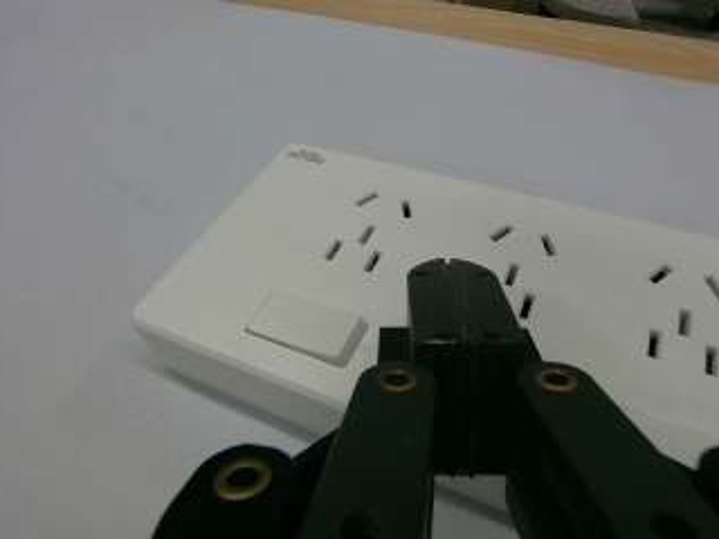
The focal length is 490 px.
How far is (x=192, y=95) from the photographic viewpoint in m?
0.26

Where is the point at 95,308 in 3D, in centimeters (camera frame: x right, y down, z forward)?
(-8.8, 1.3, 17.2)

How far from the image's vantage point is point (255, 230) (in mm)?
152

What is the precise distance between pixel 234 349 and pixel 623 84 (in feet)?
0.72

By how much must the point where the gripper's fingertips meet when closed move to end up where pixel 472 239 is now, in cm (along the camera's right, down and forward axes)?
(1.3, -1.5, 2.8)

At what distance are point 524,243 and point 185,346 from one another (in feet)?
0.31

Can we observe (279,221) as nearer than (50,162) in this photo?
Yes

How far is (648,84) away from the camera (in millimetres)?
225

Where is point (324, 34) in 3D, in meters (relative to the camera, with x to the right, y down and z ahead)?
(-0.020, -0.140, 0.294)

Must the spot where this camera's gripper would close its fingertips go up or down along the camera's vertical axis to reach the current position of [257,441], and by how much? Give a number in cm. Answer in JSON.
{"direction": "down", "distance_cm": 4.0}

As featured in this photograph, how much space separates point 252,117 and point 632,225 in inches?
7.03

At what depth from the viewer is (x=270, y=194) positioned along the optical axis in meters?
0.16

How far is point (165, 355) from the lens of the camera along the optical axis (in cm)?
14.4

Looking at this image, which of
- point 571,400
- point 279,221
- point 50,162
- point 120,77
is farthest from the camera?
point 120,77

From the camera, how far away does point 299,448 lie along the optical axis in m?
0.13

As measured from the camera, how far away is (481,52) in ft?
0.85

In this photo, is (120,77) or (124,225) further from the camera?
(120,77)

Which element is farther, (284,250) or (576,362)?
(284,250)

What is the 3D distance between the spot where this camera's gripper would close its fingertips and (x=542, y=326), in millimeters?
27

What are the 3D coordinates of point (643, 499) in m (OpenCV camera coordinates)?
(0.029, 0.023, 0.047)

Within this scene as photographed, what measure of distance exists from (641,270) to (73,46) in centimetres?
34.7

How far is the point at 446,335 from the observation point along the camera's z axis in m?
0.08

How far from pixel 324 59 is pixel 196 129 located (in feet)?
0.27

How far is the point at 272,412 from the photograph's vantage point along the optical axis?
0.436ft

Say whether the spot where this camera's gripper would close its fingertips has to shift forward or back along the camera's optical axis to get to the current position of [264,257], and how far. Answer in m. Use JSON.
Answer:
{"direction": "forward", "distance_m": 0.033}

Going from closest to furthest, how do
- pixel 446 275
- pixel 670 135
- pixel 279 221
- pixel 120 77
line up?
pixel 446 275
pixel 279 221
pixel 670 135
pixel 120 77

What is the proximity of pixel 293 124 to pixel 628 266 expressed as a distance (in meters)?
0.16
